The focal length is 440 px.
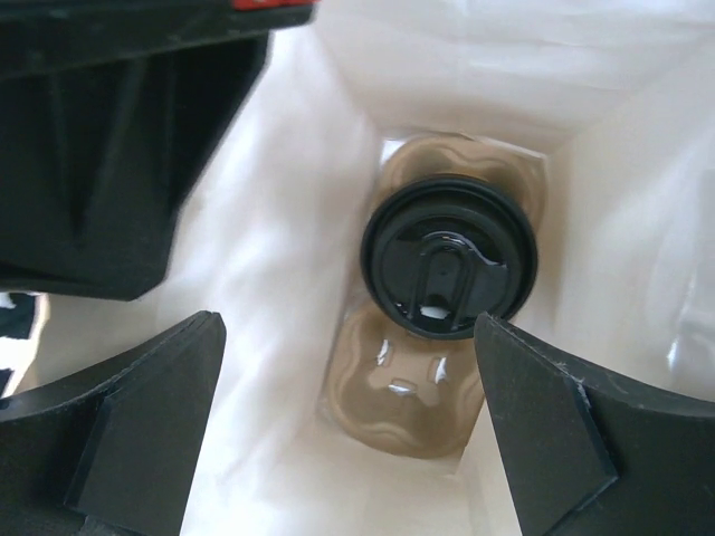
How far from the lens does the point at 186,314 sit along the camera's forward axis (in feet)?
0.484

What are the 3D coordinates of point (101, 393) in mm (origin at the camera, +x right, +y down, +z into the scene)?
(-48, 23, 80)

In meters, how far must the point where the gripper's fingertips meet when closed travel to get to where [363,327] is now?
0.143

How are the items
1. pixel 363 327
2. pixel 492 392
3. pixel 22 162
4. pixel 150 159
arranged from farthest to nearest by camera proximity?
pixel 363 327, pixel 492 392, pixel 150 159, pixel 22 162

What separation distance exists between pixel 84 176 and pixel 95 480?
0.173ft

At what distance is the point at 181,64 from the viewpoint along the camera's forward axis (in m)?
0.073

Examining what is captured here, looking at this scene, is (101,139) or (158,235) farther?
(158,235)

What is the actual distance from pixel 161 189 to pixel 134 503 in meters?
0.066

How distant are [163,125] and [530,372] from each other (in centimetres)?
9.6

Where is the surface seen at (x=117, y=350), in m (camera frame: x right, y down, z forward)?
(-0.064, 0.021, 0.116)

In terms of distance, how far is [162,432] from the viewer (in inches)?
4.05

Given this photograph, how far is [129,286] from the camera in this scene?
103 mm

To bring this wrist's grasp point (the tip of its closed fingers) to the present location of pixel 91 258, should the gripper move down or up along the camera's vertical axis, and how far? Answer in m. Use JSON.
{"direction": "up", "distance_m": 0.021}

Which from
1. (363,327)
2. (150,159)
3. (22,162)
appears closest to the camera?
(22,162)

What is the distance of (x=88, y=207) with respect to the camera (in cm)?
7.6

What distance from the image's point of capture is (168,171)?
0.091 m

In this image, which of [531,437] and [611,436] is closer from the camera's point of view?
[611,436]

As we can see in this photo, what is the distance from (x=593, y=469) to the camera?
7.8 cm

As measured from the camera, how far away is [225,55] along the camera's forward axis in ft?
0.230

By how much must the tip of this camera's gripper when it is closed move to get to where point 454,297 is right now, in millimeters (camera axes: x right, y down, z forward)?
(56, -3, 92)

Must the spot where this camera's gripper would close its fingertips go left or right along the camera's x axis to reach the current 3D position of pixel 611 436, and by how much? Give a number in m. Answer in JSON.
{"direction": "right", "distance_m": 0.046}

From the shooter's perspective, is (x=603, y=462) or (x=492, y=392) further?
(x=492, y=392)

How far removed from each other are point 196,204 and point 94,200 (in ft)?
0.235

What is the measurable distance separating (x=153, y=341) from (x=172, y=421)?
0.82 inches

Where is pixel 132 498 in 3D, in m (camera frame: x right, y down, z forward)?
(-0.047, 0.047, 0.089)

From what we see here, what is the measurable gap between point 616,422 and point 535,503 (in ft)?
0.141

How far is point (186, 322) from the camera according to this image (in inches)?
5.14
